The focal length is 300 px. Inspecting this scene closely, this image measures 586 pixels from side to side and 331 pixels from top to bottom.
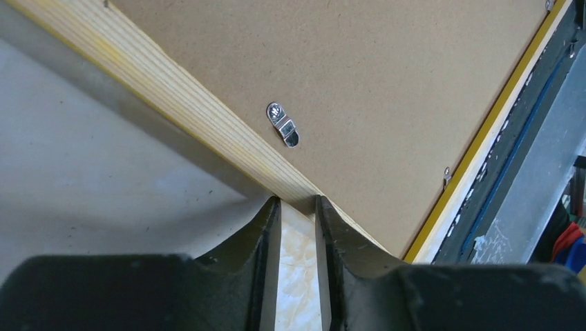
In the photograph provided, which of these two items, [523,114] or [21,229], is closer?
[21,229]

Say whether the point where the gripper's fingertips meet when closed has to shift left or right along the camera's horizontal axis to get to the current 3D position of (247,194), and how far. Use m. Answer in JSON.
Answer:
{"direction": "left", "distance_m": 0.025}

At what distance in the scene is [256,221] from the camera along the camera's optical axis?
0.109 m

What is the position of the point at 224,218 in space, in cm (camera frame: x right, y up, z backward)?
(-3.5, -2.5, -14.1)

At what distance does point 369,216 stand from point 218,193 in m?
0.121

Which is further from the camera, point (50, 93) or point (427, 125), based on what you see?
point (427, 125)

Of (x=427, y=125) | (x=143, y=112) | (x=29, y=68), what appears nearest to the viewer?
(x=29, y=68)

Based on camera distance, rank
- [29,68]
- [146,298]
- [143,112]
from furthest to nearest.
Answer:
[143,112]
[29,68]
[146,298]

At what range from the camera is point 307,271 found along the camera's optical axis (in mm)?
194

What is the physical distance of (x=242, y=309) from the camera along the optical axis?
0.215ft

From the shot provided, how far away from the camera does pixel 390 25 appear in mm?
170

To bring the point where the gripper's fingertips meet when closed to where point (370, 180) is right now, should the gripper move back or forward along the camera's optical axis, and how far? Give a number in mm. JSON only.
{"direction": "forward", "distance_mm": 53}

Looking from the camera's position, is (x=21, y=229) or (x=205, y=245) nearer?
(x=21, y=229)

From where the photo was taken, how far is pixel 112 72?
90 mm

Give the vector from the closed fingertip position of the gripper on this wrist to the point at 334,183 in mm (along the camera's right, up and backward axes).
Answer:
(22, 8, -32)

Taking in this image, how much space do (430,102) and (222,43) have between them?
0.166m

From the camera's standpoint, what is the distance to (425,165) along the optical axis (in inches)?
9.56

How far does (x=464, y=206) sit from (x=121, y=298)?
37.9 cm

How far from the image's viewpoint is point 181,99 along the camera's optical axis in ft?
0.330

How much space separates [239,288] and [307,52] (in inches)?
4.42

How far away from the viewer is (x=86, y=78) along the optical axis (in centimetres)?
9.3

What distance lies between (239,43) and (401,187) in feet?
0.544

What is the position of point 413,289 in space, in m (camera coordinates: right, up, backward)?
(0.015, -0.017, -0.039)

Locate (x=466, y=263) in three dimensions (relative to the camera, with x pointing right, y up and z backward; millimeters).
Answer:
(224, -130, -393)

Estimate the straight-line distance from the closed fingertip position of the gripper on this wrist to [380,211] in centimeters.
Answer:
9.6

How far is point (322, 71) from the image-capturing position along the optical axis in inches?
5.89

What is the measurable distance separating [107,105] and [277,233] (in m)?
0.091
